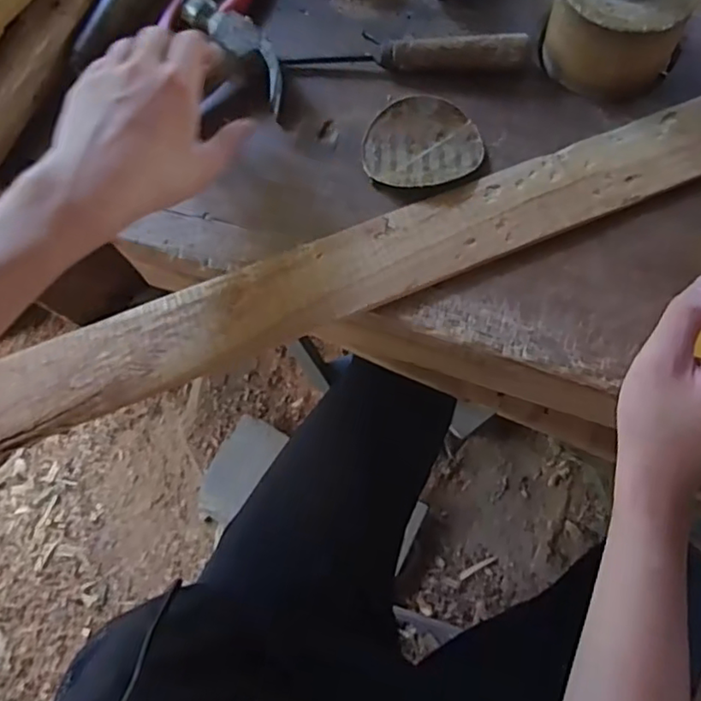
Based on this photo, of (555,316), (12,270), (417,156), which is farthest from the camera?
(417,156)

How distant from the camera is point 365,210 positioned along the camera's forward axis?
0.449 metres

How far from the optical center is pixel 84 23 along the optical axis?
47.8 cm

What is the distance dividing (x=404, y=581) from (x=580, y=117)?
838mm

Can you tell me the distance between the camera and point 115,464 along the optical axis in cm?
121.1

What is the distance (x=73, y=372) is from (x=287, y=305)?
0.147 m

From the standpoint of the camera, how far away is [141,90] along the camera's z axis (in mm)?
355

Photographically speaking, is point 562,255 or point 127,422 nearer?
point 562,255

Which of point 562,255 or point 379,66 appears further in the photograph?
point 379,66

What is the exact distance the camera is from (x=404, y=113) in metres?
0.451

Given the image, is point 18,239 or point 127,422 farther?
point 127,422

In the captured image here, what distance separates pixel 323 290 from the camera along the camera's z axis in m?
0.416

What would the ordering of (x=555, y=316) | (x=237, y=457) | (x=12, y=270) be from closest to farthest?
(x=12, y=270)
(x=555, y=316)
(x=237, y=457)

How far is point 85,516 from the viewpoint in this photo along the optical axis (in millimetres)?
1194

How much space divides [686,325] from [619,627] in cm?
17.9

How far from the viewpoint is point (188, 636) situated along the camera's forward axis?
47.5 cm

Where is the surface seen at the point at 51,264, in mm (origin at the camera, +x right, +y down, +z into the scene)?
(-164, -51, 347)

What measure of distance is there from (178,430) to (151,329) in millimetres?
798

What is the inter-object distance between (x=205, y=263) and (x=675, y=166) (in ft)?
1.164

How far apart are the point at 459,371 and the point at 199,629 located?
0.875 ft

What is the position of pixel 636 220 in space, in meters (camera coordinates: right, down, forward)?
(0.208, -0.095, 0.409)

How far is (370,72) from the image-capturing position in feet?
1.535

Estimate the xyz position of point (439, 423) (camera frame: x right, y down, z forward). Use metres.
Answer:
(0.102, 0.076, 0.682)
